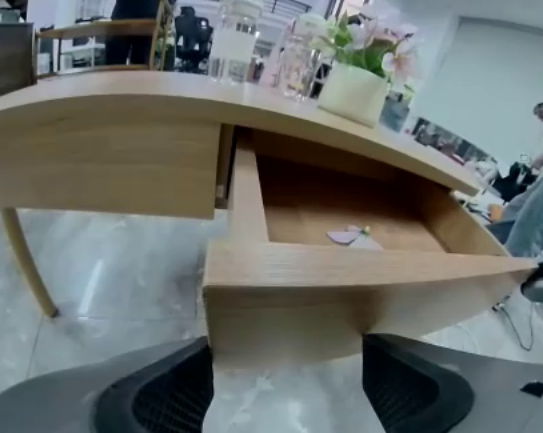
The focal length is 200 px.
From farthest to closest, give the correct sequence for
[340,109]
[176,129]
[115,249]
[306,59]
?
[115,249] > [306,59] > [340,109] > [176,129]

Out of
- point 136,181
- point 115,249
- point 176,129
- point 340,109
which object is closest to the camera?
point 176,129

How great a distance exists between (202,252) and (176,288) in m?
0.141

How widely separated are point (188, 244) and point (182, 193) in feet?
1.464

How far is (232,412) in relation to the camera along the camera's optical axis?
0.920 feet

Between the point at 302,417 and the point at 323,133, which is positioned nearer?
the point at 323,133

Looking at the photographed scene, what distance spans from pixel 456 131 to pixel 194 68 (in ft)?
14.342

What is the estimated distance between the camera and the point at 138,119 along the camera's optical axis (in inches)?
5.24

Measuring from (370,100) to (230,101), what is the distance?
0.231 m

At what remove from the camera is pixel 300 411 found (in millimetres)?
298

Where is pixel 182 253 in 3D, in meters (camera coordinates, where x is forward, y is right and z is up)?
(0.570, -0.267, -0.107)

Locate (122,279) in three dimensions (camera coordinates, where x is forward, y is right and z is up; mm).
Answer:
(454, -398, -155)

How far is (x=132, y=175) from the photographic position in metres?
0.176

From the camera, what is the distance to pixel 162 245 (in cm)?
57.5

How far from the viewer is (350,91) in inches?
10.26

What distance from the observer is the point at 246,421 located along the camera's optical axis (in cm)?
27.0

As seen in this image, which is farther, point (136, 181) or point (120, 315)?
point (120, 315)

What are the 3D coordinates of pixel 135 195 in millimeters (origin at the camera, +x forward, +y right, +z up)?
(194, -143, 25)

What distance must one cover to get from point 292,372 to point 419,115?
11.843 feet

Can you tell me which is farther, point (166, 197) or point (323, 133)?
point (166, 197)

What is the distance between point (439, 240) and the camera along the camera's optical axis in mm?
266

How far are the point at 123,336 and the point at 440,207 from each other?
0.679 metres

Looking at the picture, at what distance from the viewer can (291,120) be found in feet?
0.475
